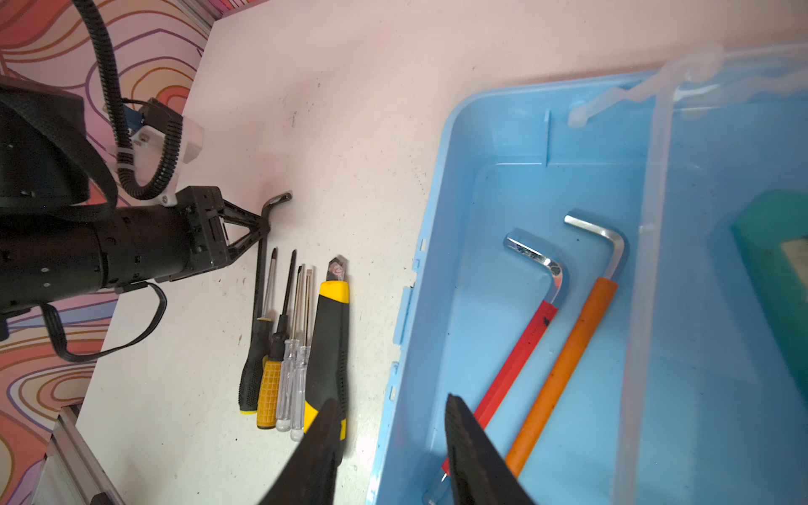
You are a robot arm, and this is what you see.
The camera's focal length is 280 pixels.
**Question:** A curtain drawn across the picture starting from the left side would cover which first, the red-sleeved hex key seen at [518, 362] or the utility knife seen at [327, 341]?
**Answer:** the utility knife

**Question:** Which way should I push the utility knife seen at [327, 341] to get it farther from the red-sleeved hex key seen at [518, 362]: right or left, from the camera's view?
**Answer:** left

